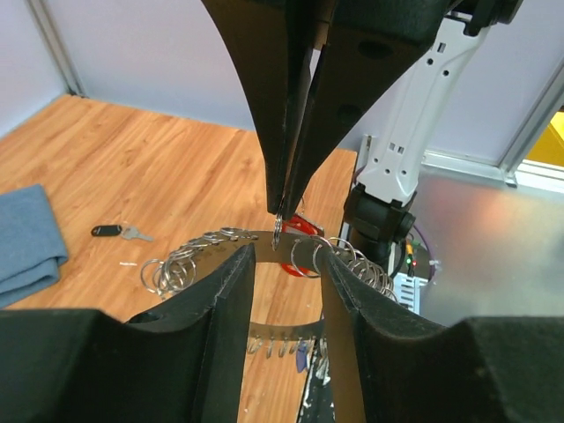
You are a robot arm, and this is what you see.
Is the spot at x=513, y=233 or is the spot at x=102, y=63 the farther one from the camera?
Answer: the spot at x=102, y=63
Tell me: the spot at x=439, y=154 or the spot at x=301, y=295, which is nearer the camera?
Answer: the spot at x=301, y=295
nearer the camera? the spot at x=200, y=33 or the spot at x=271, y=101
Answer: the spot at x=271, y=101
What's the depth to the spot at x=468, y=209?
Answer: 62.3cm
how far the spot at x=468, y=209 from the spot at x=271, y=101
Answer: 61.3cm
what is distance between the spot at x=102, y=63 and the spot at x=301, y=295
Answer: 71.8cm
